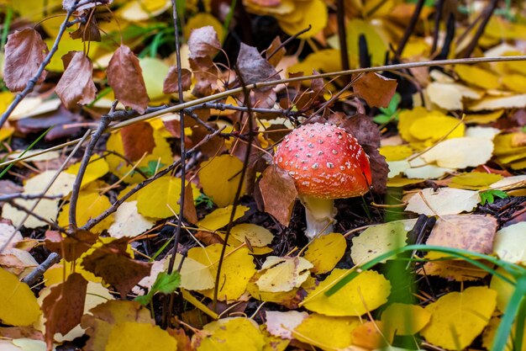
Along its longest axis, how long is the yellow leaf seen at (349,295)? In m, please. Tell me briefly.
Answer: I'd put the yellow leaf seen at (349,295) at 0.063 meters.
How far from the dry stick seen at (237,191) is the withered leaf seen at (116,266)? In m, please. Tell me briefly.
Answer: Close to 0.099 meters.
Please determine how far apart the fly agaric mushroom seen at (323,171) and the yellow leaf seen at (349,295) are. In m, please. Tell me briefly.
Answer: approx 0.094 meters
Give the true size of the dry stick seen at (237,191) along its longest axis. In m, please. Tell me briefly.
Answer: Roughly 0.164 meters.
